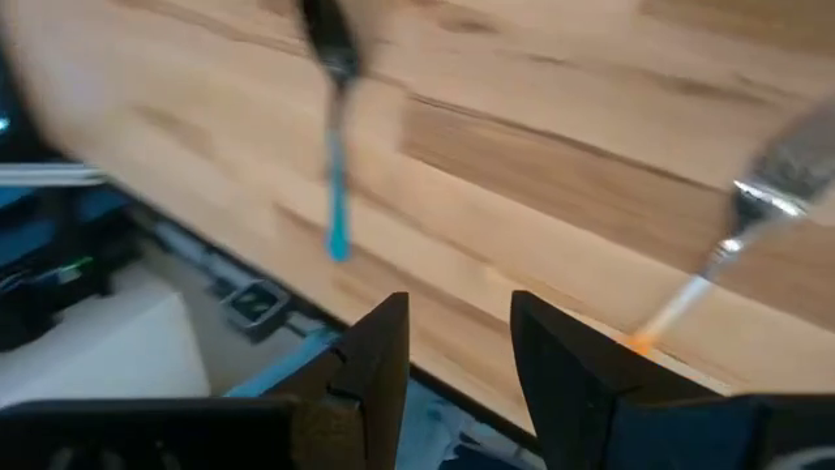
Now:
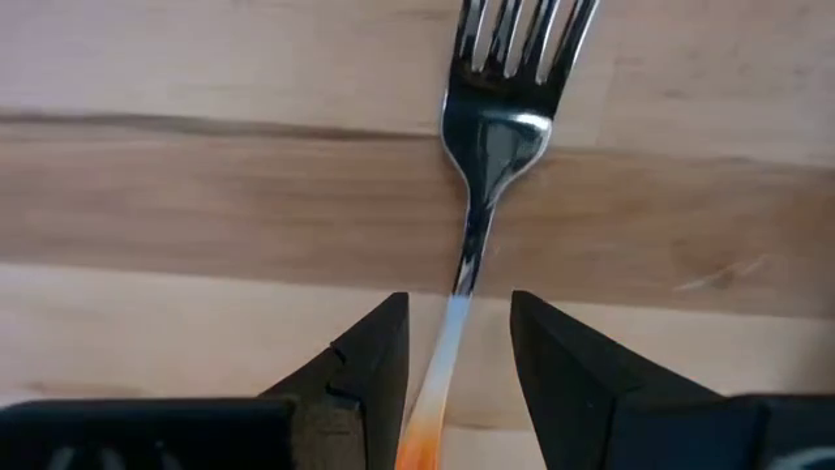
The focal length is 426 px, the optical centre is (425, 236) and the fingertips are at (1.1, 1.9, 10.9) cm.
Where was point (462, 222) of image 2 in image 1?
[719, 240]
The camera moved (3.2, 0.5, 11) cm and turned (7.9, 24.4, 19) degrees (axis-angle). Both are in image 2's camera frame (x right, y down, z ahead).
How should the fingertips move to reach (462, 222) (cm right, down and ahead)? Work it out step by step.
Same point in image 1: (719, 240)
Lens distortion: small, but the point shifts too little to triangulate reliably
Depth by eye ≈ 11.2 cm
Right of the camera = (x − centre x) × depth / focal length = (462 − 425) × 11.2 / 426 = 1.0 cm
Down from the camera = (y − centre y) × depth / focal length = (222 − 236) × 11.2 / 426 = -0.4 cm
Offset = (right, down, depth) − fingertips = (1.0, -0.4, 11.2) − (1.1, 1.9, 10.9) = (-0.1, -2.3, 0.3) cm
Between the fingers? no
